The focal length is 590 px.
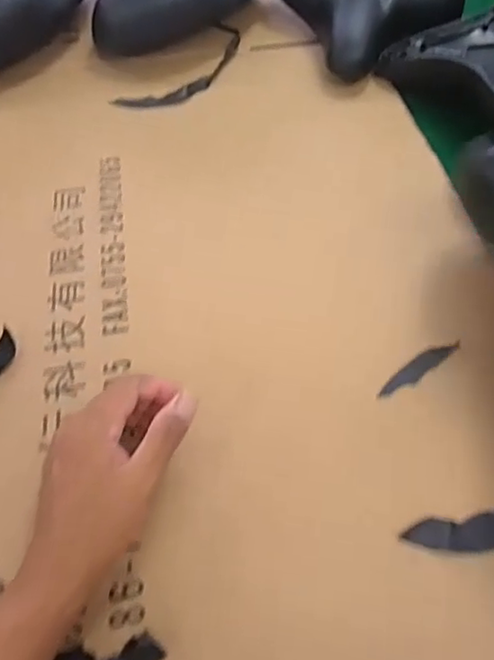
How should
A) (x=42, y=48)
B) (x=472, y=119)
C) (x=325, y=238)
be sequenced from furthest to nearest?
(x=42, y=48)
(x=472, y=119)
(x=325, y=238)

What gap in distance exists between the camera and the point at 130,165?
0.57 m

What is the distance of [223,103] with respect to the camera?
62.0 centimetres

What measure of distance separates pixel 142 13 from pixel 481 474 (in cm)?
58.2

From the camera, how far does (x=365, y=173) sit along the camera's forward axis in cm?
54.5

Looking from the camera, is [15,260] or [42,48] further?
[42,48]

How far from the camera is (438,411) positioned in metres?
0.41

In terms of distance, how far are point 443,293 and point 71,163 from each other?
37.2 centimetres

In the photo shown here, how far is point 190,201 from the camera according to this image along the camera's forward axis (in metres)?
0.54

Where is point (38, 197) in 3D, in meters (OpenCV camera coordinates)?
(-0.187, -0.123, 0.542)

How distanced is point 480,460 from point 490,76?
1.274 feet

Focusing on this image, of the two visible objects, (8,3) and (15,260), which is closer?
(15,260)

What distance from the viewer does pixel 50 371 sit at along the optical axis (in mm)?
451

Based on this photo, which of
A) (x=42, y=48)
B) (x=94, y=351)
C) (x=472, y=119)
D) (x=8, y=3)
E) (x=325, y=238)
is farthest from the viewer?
(x=42, y=48)

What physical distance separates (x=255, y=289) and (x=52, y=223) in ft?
0.64

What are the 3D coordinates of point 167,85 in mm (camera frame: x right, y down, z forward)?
(-89, -280, 648)

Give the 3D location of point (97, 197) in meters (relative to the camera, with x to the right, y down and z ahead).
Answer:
(-0.137, -0.126, 0.550)

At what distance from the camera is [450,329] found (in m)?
0.44

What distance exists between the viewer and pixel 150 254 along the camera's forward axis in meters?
0.50

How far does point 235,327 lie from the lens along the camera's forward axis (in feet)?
1.49

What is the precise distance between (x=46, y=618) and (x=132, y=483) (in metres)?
0.07

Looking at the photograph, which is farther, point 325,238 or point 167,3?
point 167,3

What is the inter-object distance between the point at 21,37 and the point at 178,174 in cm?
28.7
